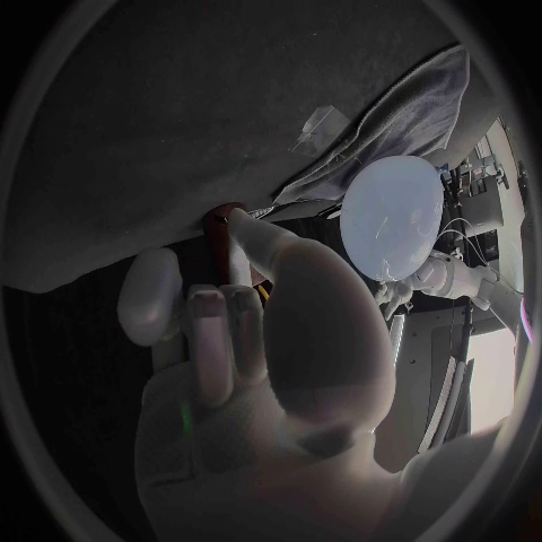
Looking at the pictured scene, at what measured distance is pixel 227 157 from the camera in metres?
0.129

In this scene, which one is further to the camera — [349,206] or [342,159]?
[349,206]

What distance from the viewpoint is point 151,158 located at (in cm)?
9.0

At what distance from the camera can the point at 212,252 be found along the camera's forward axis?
8.46 inches

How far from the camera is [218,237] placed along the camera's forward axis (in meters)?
0.209

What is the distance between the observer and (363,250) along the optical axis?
0.699 ft

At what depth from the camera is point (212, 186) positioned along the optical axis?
0.164 metres

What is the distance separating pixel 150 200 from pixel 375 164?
1.040 ft

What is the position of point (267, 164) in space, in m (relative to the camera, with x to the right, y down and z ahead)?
(0.000, -0.100, 0.161)

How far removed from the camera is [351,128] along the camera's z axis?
0.408ft

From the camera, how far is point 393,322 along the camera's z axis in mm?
2063

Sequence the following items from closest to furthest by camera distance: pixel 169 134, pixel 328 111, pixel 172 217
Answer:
pixel 169 134
pixel 328 111
pixel 172 217

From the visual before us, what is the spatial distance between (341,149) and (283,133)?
8.0cm

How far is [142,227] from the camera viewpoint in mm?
168

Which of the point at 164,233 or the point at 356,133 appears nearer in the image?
the point at 356,133

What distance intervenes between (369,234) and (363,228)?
0.042ft

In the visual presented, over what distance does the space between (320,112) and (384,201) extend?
14.0 centimetres

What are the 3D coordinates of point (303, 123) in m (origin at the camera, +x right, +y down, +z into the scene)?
(0.034, -0.110, 0.114)

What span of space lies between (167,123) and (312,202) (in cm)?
34.8

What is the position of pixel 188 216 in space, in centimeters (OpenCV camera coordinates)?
(-11.7, -6.4, 20.1)

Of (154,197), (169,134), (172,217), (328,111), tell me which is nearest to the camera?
(169,134)

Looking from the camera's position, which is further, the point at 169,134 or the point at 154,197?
the point at 154,197

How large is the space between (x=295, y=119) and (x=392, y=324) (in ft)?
9.888
